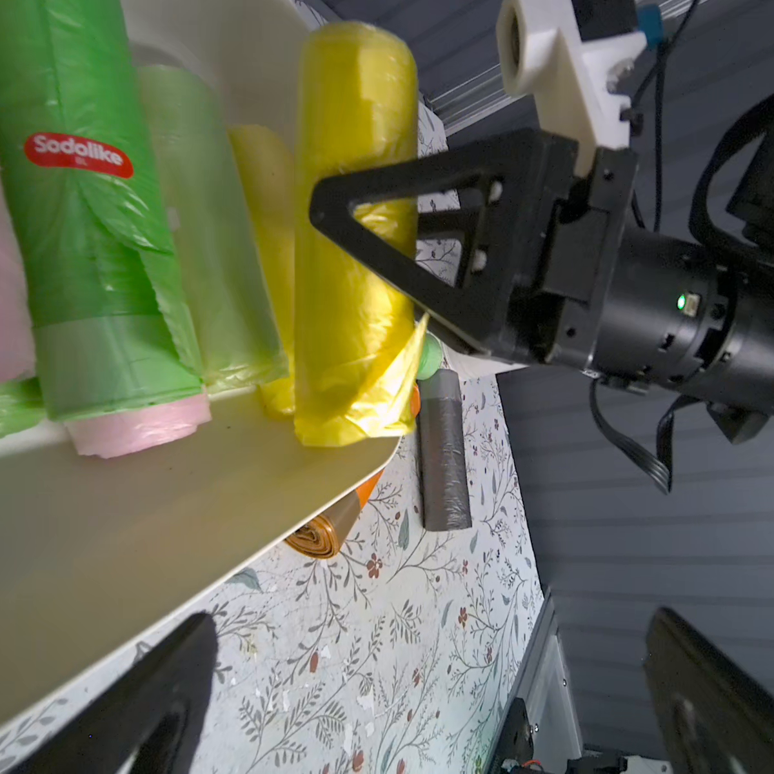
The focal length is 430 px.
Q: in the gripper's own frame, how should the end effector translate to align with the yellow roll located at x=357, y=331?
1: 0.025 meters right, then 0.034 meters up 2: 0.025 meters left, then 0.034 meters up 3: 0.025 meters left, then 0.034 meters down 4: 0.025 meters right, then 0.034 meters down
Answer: 2
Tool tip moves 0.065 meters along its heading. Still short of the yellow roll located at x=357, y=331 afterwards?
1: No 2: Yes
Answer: 2
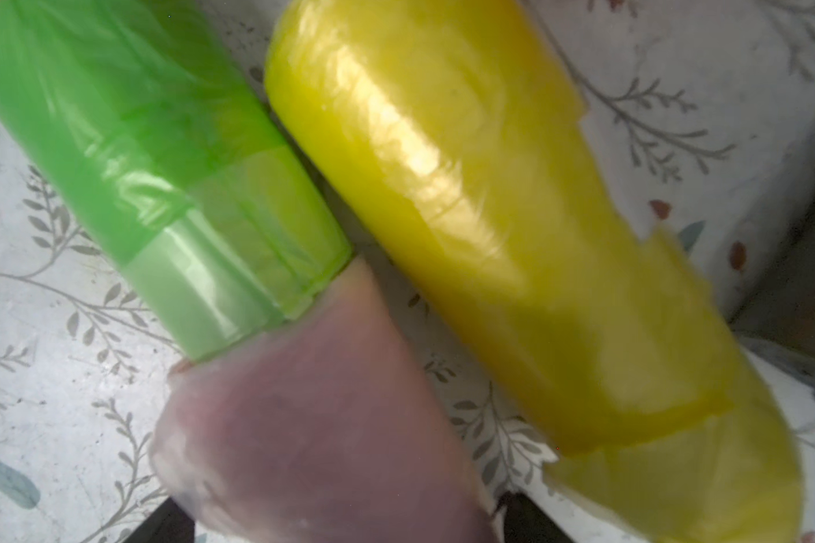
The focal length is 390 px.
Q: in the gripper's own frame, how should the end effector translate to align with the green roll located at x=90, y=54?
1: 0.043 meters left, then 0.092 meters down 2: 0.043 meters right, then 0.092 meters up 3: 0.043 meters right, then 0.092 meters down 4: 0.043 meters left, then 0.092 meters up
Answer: 4
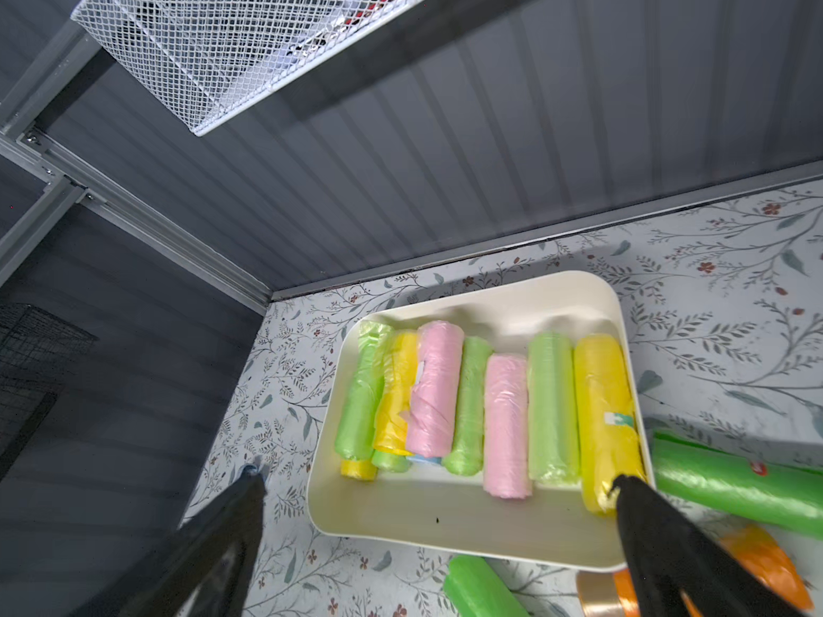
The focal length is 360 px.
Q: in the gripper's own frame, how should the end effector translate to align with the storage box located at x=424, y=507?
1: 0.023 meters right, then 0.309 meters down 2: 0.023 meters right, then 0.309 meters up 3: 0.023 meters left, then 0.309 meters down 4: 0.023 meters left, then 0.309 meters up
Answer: 3
